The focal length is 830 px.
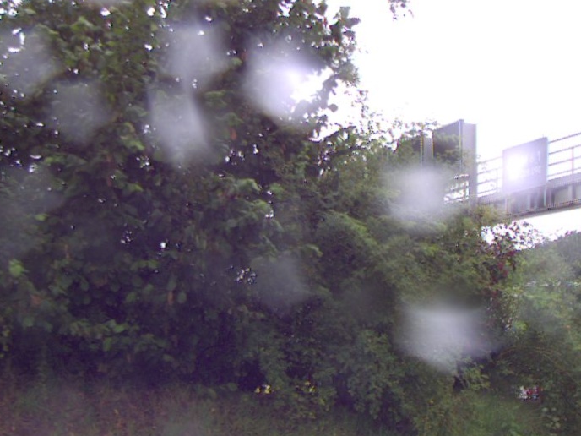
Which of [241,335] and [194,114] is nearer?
[194,114]

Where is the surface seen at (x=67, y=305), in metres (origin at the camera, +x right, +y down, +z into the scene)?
(-1.97, 0.73, 7.18)

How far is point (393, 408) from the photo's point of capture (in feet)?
25.6

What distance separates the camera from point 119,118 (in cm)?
624

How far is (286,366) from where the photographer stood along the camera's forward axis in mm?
9202

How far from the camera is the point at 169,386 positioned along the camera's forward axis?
740cm

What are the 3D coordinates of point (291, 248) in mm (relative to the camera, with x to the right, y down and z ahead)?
(2, 235, 6577)

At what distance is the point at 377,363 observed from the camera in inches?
286

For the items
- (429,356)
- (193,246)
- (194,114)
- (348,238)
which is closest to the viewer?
(194,114)

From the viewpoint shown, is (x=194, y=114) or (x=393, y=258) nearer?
(x=194, y=114)

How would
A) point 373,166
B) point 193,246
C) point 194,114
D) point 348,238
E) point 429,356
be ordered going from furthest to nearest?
point 373,166, point 348,238, point 429,356, point 193,246, point 194,114

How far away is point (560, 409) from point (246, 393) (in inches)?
145

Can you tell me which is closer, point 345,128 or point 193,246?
point 193,246

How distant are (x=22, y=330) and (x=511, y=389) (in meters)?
5.76

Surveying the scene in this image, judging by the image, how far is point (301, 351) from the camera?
7737mm

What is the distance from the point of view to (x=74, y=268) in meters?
6.85

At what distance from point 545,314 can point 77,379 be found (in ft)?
16.8

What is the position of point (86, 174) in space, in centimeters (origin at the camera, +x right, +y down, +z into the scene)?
(-163, -33, 660)

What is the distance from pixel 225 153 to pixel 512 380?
5213 millimetres

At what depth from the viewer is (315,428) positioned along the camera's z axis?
7454 millimetres

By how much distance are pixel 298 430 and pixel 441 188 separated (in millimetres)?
2644

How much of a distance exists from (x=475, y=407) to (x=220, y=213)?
392 cm

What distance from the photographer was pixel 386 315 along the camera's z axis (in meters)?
7.68
